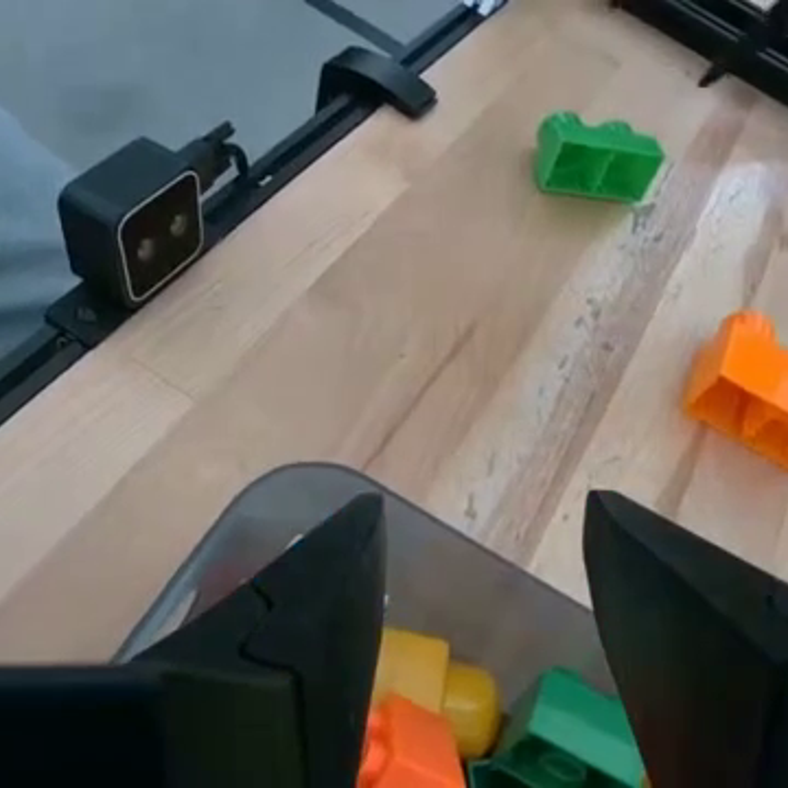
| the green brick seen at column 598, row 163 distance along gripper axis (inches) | 12.2 |
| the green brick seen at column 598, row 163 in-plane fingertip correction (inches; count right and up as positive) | (3.5, 1.6) |
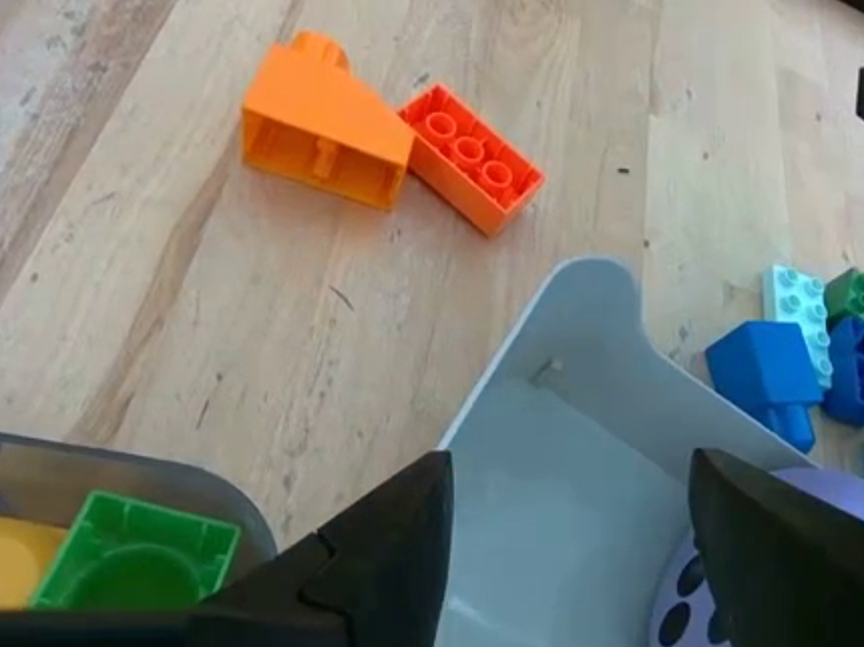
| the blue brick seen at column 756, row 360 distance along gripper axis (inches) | 6.5 |
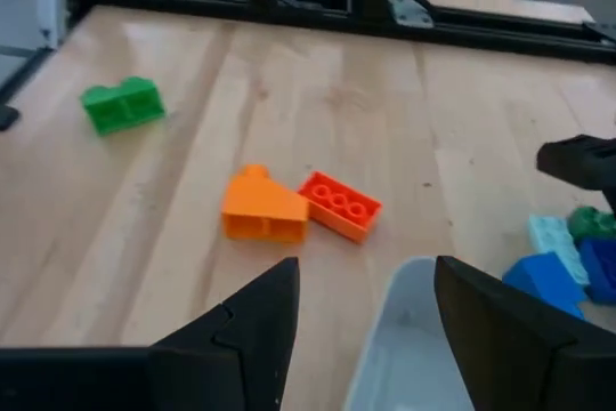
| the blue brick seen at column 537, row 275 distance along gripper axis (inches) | 5.1 |
